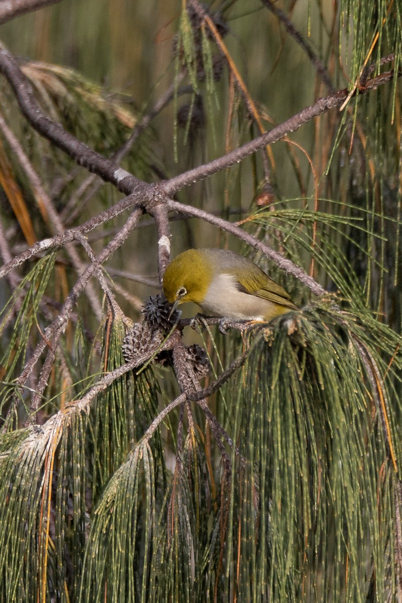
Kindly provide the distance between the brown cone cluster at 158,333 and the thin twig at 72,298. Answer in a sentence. The brown cone cluster at 158,333 and the thin twig at 72,298 are 5.4 cm apart.
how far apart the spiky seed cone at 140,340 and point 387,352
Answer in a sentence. The vector from the spiky seed cone at 140,340 to point 387,352 has a length of 14.5 cm.
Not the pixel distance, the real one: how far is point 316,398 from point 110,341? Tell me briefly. Straight-line distance, point 316,398 to point 110,341: 14.0 cm.
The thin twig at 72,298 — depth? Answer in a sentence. In camera coordinates, the thin twig at 72,298 has a depth of 57.6 cm.
